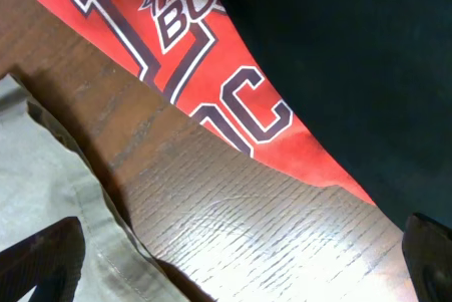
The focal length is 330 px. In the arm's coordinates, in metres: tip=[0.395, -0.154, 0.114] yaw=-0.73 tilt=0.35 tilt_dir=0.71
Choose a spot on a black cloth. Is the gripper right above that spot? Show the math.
Black cloth: at (402, 34)
Where the gripper would land: (233, 160)
Gap right in the picture ≈ 0.104 m
Gap up in the picture ≈ 0.081 m
Picture right, in the arm's axes = (cos(yaw), sin(yaw)) = (cos(-0.73), sin(-0.73)) = (0.745, -0.667)
Picture up, in the arm's axes = (-sin(yaw), cos(yaw)) = (0.667, 0.745)
Move = gap right · picture right + gap up · picture up = 0.104 · (0.745, -0.667) + 0.081 · (0.667, 0.745) = (0.132, -0.009) m
Target = tip + move = (0.395, -0.154) + (0.132, -0.009) = (0.527, -0.163) m
Length of the move = √(0.132² + (-0.009)²) = 0.132 m
Lined up (within 0.02 m)? 0.132 ≥ 0.02, so no
